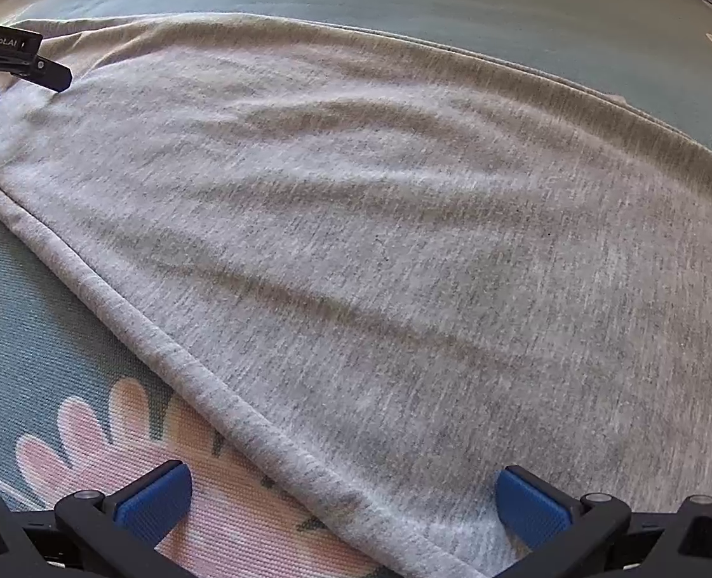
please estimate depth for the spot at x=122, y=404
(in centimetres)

I'd say 15.3 cm.

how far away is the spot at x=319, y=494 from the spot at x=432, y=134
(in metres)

Around 0.174 m, point to point.

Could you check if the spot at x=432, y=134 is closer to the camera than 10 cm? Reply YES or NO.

NO

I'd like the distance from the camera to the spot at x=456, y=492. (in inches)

Roughly 5.3 in from the viewpoint.

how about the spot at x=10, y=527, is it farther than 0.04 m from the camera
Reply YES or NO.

YES

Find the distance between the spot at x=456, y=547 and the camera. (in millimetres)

Somewhere near 122 mm.

